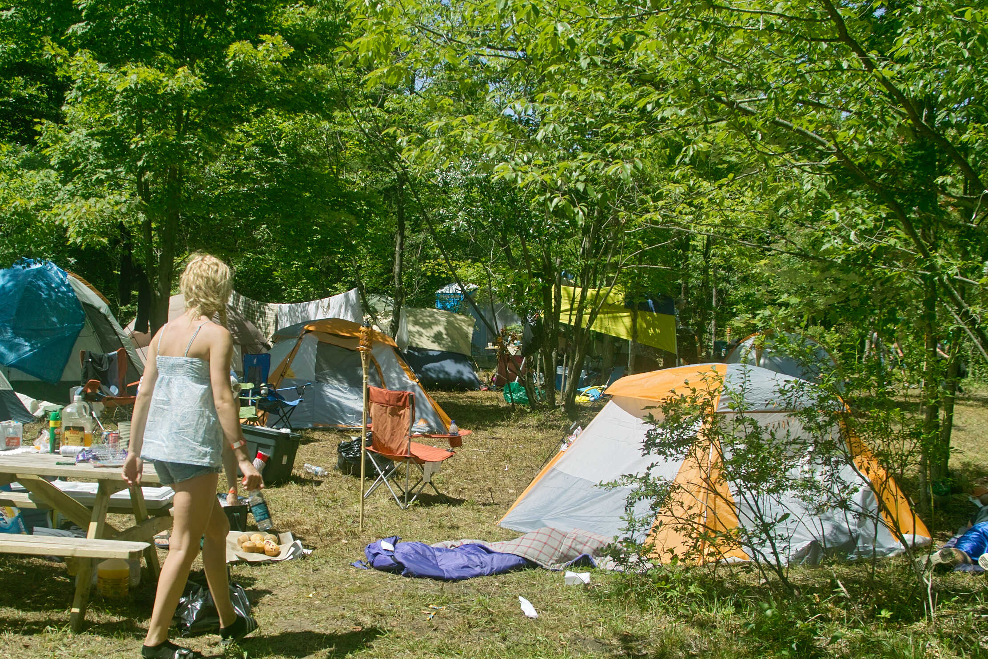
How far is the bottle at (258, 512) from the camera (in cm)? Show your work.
Edge pixels: (252, 490), (266, 530)
Real size ≈ 18.7 cm
Apparent size = √((266 - 252)² + (530 - 490)²) = 42 px
Focal length ≈ 1270 px
Distance = focal length · real size / apparent size = 1270 · 18.7 / 42 = 565.5 cm
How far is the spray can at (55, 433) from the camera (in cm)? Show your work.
Edge pixels: (54, 410), (54, 452)
Real size ≈ 20.6 cm
Apparent size = 452 - 410 = 42 px
Distance = focal length · real size / apparent size = 1270 · 20.6 / 42 = 622.9 cm
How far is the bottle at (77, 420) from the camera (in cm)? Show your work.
Edge pixels: (77, 395), (77, 446)
Real size ≈ 25.5 cm
Apparent size = 446 - 395 = 51 px
Distance = focal length · real size / apparent size = 1270 · 25.5 / 51 = 635.0 cm
